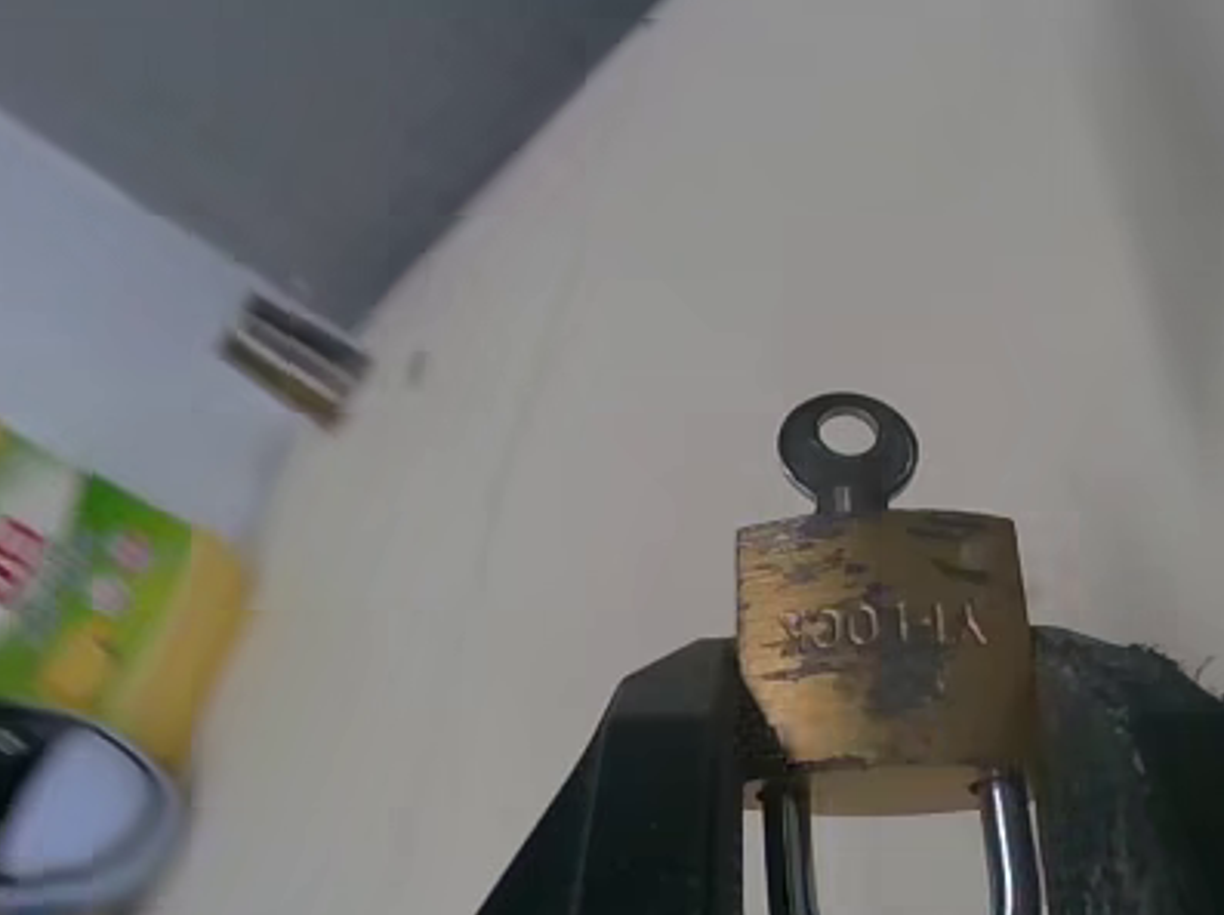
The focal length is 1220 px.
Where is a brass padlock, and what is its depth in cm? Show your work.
Position in the image: (883, 620)
Edge pixels: (769, 722), (1030, 711)
Span in the image = √((1030 − 769)² + (722 − 711)²) = 261 px
Physical span ≈ 2.0 cm
Depth = focal length × physical span ÷ span in the image = 1220 × 2.0 ÷ 261 = 9.3 cm
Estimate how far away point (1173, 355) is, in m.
0.19
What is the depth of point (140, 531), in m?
0.59
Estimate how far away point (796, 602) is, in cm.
9.6
